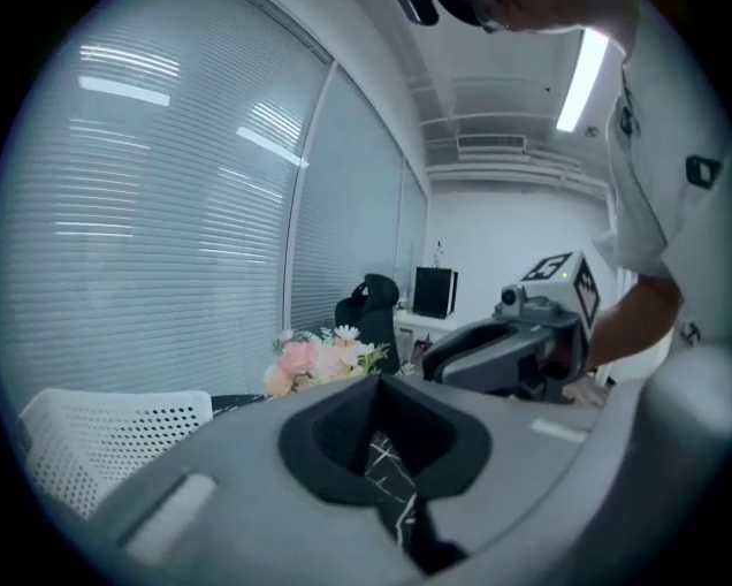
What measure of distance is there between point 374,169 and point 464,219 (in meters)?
1.849

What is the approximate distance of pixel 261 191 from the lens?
20.03 inches

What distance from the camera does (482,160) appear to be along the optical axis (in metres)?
1.628

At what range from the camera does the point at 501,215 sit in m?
2.024

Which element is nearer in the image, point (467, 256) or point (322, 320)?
point (322, 320)

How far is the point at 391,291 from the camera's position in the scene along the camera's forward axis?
0.836m

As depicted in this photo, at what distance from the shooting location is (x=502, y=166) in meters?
1.533

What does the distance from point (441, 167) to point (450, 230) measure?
920 millimetres

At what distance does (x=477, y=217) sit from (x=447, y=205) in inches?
19.07

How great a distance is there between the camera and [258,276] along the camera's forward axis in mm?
566

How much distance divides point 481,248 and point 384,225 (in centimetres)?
175.6

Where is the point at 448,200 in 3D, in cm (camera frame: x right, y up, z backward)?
(125.9, 142.1, -231.5)

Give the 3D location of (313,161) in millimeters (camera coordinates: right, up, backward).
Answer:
(-236, 580, -642)

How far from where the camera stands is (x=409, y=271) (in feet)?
6.243

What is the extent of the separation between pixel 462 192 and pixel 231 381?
3218 millimetres

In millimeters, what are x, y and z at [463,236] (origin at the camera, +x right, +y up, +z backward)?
(1415, 824, -2250)

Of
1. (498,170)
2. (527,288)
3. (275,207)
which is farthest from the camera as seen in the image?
(498,170)

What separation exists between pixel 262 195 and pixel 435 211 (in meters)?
2.520

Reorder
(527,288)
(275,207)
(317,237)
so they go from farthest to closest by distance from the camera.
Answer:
1. (317,237)
2. (275,207)
3. (527,288)

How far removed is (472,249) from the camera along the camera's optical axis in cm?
221.1

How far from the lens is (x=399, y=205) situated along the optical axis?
1473 mm

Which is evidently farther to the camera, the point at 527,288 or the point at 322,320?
the point at 322,320

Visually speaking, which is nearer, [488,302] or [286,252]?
[286,252]
